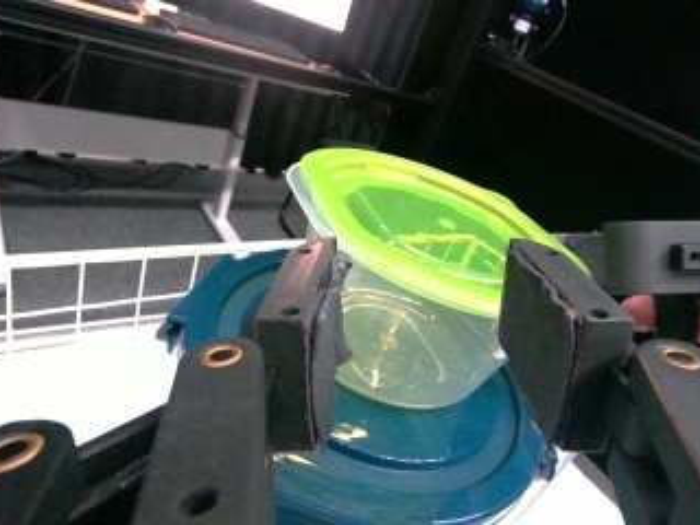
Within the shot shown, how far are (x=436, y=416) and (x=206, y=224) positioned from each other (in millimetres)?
1886

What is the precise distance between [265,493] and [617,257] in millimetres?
143

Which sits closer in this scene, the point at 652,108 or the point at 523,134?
the point at 652,108

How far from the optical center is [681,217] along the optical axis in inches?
40.99

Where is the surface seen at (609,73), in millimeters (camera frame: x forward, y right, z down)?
(1174, 665, -486)

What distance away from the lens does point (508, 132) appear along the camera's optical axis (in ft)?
4.40

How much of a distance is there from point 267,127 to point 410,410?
224.5 cm

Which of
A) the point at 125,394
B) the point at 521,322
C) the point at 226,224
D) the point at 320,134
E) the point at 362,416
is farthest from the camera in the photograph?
the point at 320,134

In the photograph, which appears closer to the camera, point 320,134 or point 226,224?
point 226,224

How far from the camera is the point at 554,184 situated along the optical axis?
125.9 centimetres

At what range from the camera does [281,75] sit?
3.809 ft

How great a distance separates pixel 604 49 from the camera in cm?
118.1

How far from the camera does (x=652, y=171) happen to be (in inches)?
42.38

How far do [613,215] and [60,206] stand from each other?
179.2cm

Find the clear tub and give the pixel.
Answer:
(412, 340)

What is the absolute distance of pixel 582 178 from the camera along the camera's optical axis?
120.0 cm

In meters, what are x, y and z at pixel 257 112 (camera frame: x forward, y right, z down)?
(2.197, -0.422, -0.685)

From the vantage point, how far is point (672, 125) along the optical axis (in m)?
1.07
